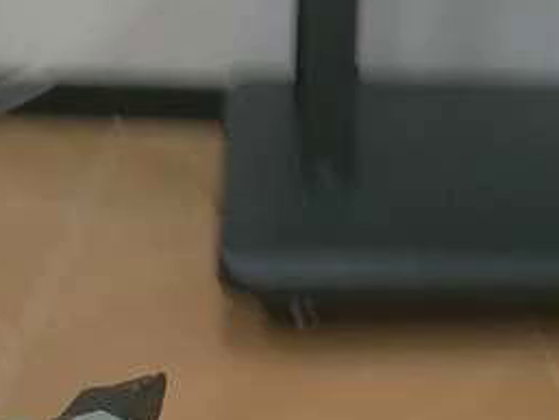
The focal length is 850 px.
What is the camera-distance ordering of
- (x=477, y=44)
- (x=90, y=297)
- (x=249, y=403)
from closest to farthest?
1. (x=249, y=403)
2. (x=90, y=297)
3. (x=477, y=44)

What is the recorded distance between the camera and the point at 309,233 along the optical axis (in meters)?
0.580

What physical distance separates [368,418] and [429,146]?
10.31 inches

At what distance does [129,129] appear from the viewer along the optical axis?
89.8 centimetres

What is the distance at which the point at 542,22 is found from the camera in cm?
97.2

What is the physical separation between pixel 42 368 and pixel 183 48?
504mm

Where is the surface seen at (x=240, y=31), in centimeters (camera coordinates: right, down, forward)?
(-4.3, -20.3, 97.1)

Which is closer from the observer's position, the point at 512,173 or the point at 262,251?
the point at 262,251

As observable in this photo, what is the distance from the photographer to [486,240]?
1.896 feet

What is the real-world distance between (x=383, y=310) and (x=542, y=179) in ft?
0.534

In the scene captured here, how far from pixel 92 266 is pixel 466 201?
29.1 centimetres

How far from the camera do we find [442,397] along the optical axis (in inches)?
21.31

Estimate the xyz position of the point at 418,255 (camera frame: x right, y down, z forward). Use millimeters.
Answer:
(93, 30, 564)

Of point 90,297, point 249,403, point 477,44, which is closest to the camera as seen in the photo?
point 249,403

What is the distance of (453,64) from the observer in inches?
38.67

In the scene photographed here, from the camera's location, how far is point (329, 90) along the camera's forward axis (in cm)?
66.3

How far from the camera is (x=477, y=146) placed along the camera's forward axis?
2.301ft

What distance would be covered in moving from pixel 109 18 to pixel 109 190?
0.876ft

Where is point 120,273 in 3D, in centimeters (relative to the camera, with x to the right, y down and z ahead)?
(-12.1, 4.8, 66.3)

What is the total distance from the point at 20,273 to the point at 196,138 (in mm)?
275

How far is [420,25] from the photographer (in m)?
0.971

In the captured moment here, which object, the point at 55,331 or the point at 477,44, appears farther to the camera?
the point at 477,44

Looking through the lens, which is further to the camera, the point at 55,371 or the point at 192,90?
the point at 192,90
